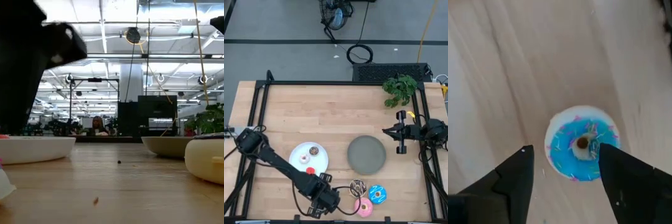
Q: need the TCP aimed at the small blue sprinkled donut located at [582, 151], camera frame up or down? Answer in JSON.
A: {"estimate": "down"}
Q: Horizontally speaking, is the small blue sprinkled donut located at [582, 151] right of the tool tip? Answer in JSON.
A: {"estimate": true}
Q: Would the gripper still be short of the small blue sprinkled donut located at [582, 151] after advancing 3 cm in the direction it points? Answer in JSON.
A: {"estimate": false}
